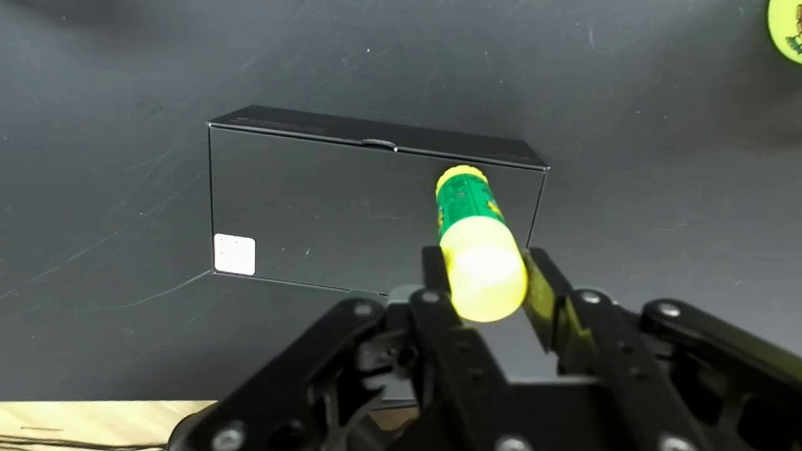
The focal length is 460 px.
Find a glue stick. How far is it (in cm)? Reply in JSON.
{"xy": [485, 270], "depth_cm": 15.6}
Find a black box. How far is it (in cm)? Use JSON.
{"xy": [324, 179], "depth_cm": 27.5}
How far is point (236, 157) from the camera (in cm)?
27.3
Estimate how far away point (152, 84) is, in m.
0.335
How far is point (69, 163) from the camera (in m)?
0.362
